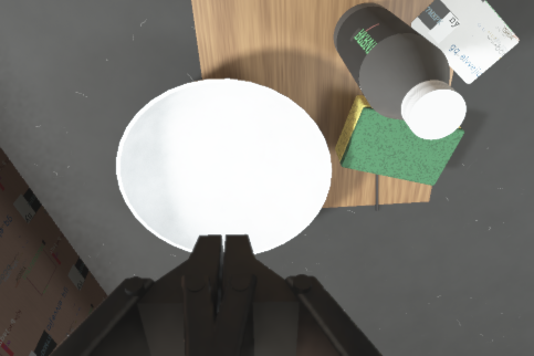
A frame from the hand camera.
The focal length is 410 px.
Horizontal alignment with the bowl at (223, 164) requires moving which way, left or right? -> left
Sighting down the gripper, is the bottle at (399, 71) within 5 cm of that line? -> no
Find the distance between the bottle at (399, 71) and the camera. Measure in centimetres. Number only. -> 24.0
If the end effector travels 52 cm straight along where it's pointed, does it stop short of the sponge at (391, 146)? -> no
